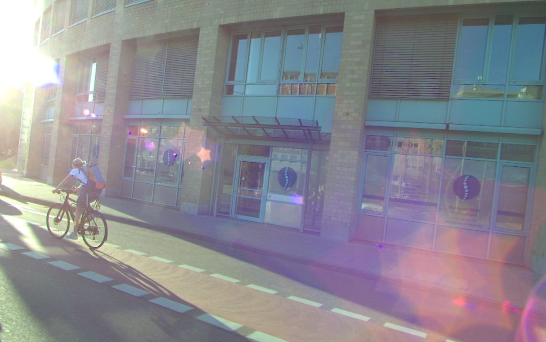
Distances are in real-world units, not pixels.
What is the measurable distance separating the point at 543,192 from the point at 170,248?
9691mm

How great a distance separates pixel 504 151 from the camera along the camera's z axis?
13.9 m

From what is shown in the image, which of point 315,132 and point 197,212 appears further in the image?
point 197,212

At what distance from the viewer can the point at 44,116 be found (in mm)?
25129

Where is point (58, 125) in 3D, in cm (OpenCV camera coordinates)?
(-1163, -239, 2090)

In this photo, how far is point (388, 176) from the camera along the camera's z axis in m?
12.9

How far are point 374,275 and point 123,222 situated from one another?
7.44m

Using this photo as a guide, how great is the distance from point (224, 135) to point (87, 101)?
39.2ft

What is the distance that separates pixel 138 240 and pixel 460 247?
29.8ft

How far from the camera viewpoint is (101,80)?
773 inches

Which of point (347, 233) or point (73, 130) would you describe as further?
point (73, 130)

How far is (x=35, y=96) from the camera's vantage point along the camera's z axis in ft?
81.1

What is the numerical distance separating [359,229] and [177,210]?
701 centimetres

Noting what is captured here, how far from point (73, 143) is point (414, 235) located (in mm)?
17913

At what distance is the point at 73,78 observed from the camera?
69.8ft

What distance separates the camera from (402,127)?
1263cm

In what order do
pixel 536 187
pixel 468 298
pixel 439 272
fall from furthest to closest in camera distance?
pixel 536 187
pixel 439 272
pixel 468 298

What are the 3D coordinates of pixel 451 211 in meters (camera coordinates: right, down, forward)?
(5.16, 1.16, 12.40)

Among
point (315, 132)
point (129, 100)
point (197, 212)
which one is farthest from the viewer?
point (129, 100)

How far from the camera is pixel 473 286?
8518 millimetres

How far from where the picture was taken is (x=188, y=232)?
1091cm

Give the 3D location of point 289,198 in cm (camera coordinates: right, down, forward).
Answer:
(53, 90, 1406)

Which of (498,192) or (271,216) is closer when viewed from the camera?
(498,192)
